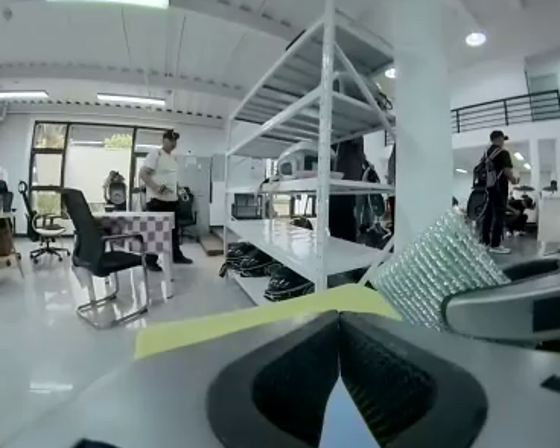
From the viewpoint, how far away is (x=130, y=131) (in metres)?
4.90

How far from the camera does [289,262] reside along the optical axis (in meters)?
1.26

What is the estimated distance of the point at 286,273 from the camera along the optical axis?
1795mm

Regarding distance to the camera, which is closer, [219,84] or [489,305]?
[489,305]

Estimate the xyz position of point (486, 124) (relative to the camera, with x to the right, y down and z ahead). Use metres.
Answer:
(5.806, -2.847, 4.534)

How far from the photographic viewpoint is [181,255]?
3.43 metres

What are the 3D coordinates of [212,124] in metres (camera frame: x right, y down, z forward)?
(-1.686, -2.334, 5.262)

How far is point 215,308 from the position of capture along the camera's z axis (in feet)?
6.61

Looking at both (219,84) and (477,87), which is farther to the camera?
(477,87)

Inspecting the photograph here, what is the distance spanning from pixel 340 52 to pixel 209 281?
2.54 metres

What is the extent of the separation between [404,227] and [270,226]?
155.8 centimetres

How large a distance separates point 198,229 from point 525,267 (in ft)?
18.17

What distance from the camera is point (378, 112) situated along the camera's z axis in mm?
1043

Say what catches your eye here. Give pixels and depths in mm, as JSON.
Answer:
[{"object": "scrubber", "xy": [443, 268], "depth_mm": 113}]

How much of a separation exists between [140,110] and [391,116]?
5.62 meters

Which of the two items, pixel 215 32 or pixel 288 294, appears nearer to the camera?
pixel 288 294

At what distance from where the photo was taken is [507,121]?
3.97m

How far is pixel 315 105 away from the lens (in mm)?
1145
